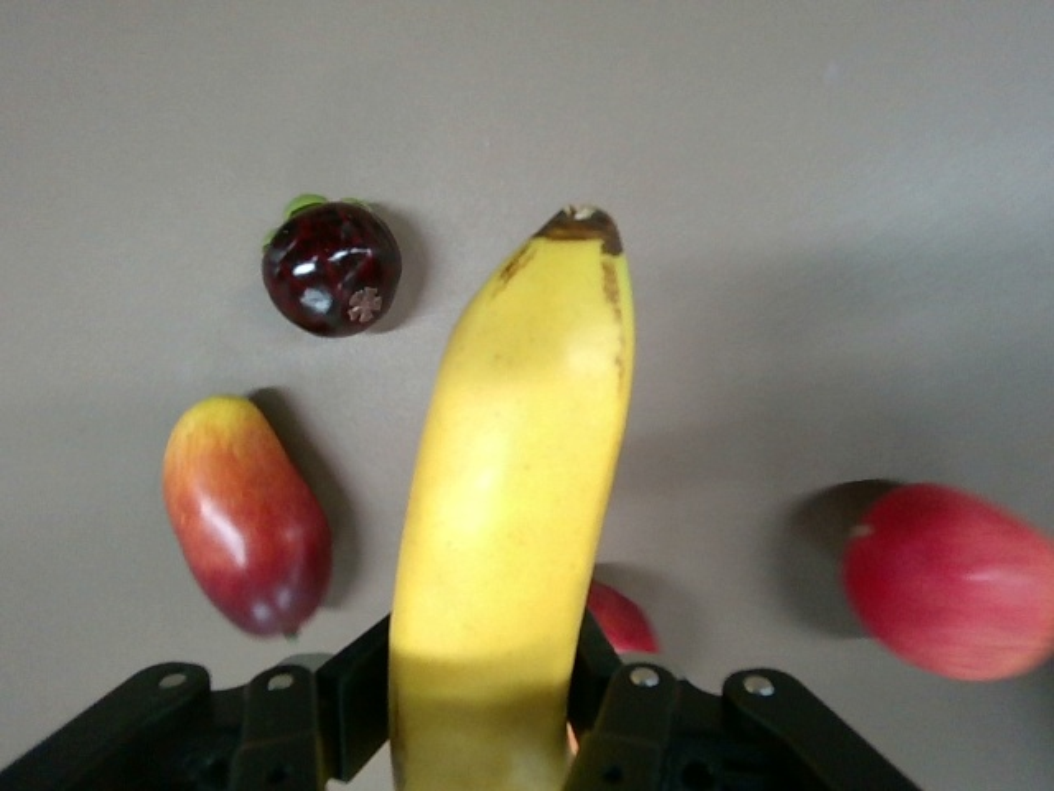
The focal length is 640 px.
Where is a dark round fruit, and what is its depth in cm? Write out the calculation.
Pixel: (331, 266)
Edge pixels: (262, 269), (401, 269)
Apparent size = 401 - 262 = 139 px
Actual size: about 5.9 cm
Depth = focal length * actual size / apparent size = 640 * 5.9 / 139 = 27.2 cm
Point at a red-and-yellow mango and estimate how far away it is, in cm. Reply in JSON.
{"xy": [246, 510], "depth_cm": 29.2}
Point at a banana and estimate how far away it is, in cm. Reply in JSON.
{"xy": [509, 493], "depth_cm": 10.6}
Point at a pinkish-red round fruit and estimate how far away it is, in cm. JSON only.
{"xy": [949, 575], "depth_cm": 24.0}
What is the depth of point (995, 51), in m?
0.27
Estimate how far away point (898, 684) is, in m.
0.32
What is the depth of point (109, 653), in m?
0.37
